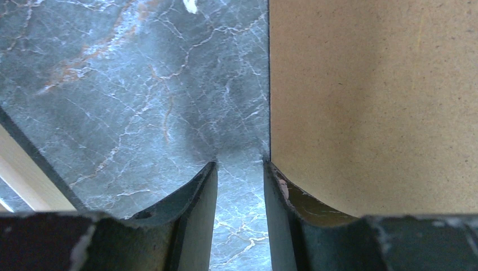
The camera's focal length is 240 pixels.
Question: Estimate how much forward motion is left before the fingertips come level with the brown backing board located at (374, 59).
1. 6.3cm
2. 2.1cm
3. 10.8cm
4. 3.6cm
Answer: 2. 2.1cm

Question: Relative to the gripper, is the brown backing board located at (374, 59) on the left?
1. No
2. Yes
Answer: 1. No

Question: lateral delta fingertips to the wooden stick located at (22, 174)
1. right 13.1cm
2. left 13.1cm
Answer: 2. left 13.1cm

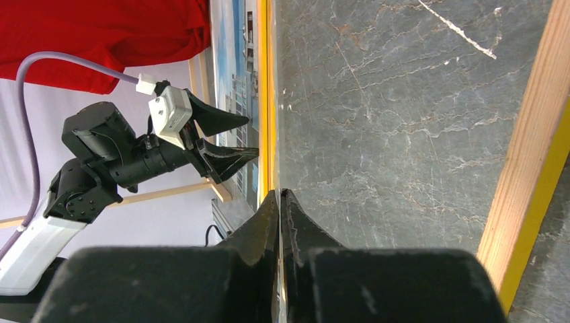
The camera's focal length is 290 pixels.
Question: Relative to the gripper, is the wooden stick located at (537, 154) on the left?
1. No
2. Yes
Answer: 1. No

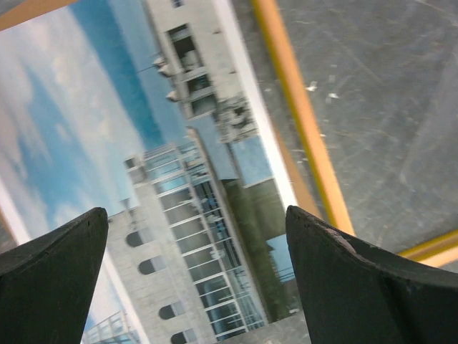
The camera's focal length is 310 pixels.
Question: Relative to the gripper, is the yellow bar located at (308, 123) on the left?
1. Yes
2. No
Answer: 2. No

